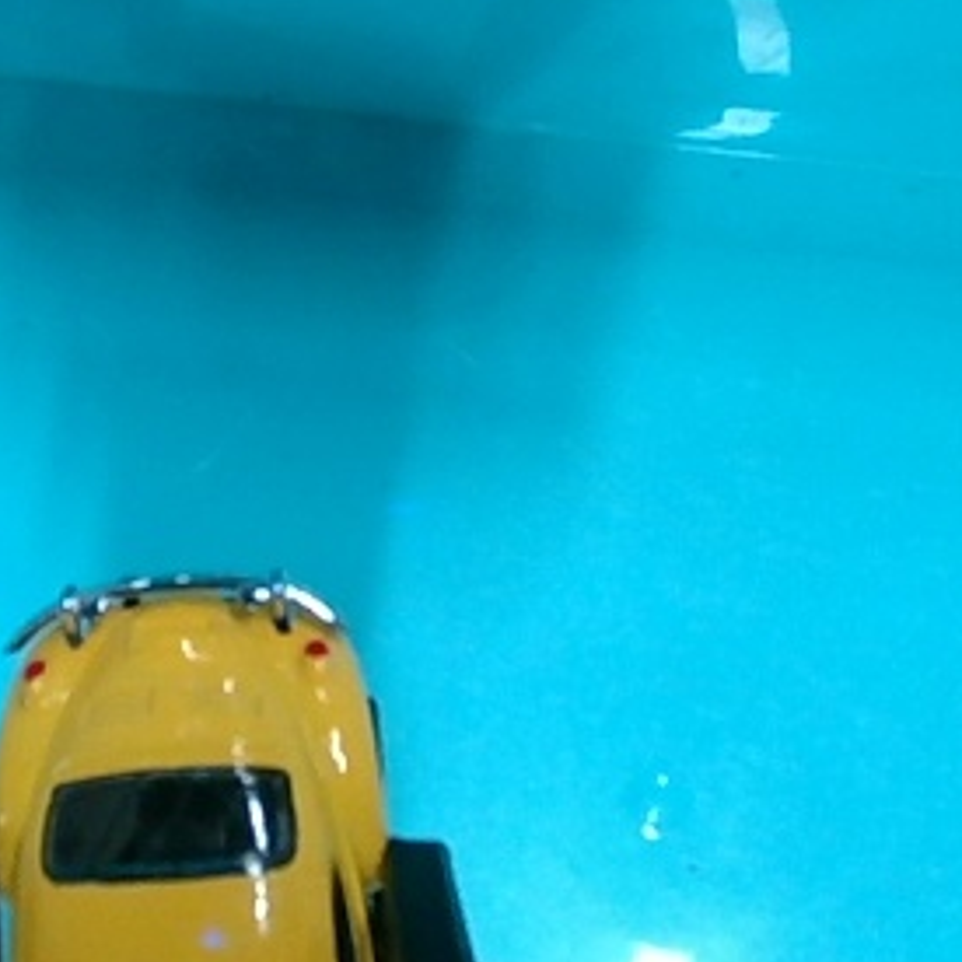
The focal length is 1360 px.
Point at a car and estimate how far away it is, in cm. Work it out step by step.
Pixel: (190, 925)
Edge pixels: (10, 940), (393, 905)
Size in pixels = sqrt((393 - 10)**2 + (940 - 905)**2) = 385 px
Real size ~ 4.1 cm
Depth = focal length * real size / size in pixels = 1360 * 4.1 / 385 = 14.5 cm
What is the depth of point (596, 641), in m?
0.225
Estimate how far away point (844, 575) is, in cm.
22.2
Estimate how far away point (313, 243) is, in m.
0.233
